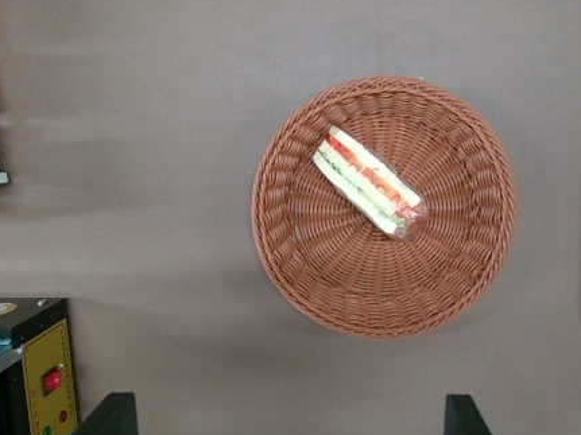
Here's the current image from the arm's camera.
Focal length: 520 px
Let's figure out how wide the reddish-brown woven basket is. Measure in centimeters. 28.8 centimetres
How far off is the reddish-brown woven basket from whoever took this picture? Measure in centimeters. 63.6 centimetres
